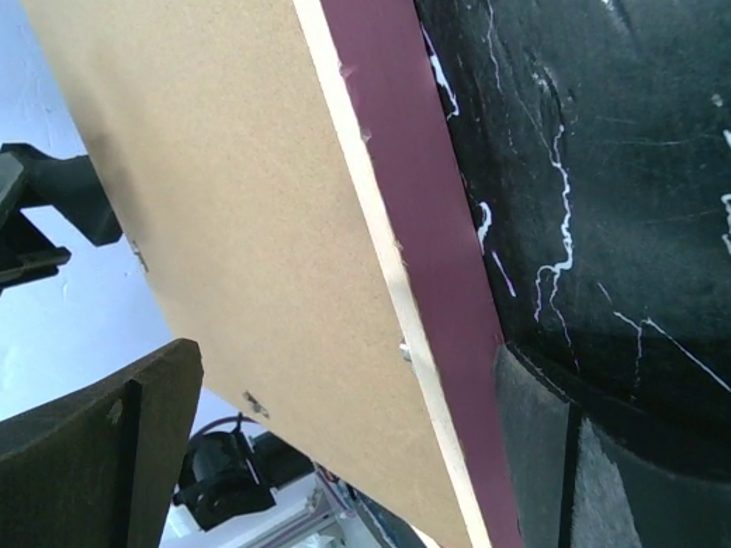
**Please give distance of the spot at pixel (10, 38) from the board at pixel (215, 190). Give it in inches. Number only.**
29.2

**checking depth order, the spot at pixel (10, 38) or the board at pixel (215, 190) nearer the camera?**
board at pixel (215, 190)

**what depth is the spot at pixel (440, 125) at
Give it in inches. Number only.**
5.2

